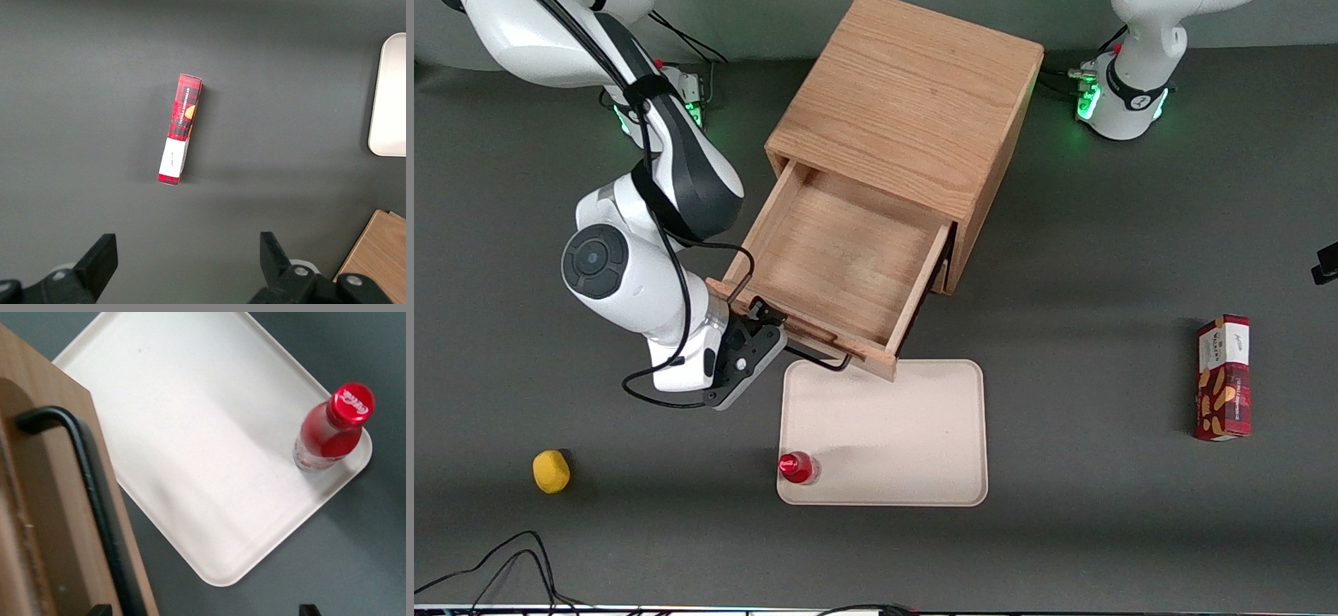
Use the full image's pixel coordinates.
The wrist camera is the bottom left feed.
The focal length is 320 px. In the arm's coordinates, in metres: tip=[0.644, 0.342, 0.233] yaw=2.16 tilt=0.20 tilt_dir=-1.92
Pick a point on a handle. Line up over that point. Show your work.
Handle: at (103, 526)
Going straight down, the gripper lands at: (238, 548)
Gap right in the image ≈ -0.050 m
Gap up in the image ≈ 0.042 m
Image right, in the arm's axes = (cos(yaw), sin(yaw)) = (cos(2.16), sin(2.16)) = (-0.556, 0.831)
Image up, in the arm's axes = (-sin(yaw), cos(yaw)) = (-0.831, -0.556)
Move = gap right · image right + gap up · image up = -0.050 · (-0.556, 0.831) + 0.042 · (-0.831, -0.556) = (-0.007, -0.065) m
New position = tip + move = (0.644, 0.342) + (-0.007, -0.065) = (0.637, 0.277) m
Distance to move = √((-0.007)² + (-0.065)²) = 0.065 m
Already lined up (within 0.02 m)? 0.065 ≥ 0.02, so no
